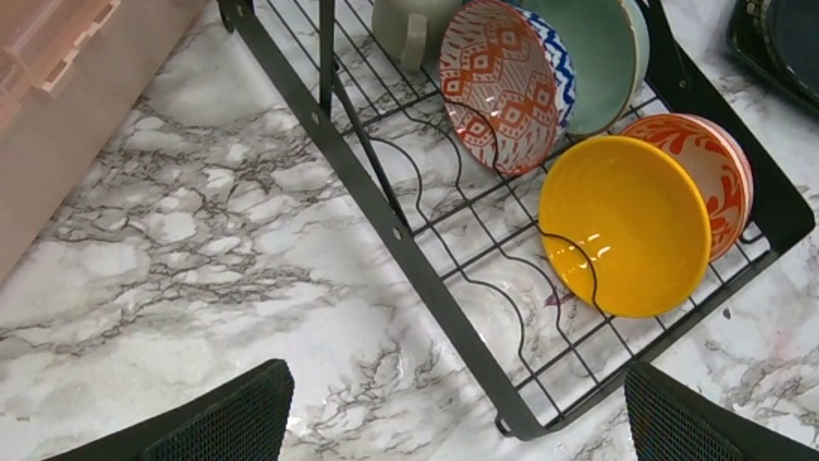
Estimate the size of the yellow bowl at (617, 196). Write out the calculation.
Actual size ≈ 12.2 cm
Opposite edges: (625, 136), (625, 315)
Size in pixels = 315 − 136 = 179 px
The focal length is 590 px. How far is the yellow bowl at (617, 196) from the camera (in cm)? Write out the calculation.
Depth = focal length × actual size / size in pixels = 590 × 12.2 / 179 = 40.2 cm
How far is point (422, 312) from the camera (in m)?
0.414
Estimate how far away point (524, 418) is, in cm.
34.6
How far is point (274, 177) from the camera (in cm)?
41.8
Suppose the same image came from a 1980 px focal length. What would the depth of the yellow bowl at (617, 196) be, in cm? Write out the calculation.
Depth = focal length × actual size / size in pixels = 1980 × 12.2 / 179 = 134.9 cm
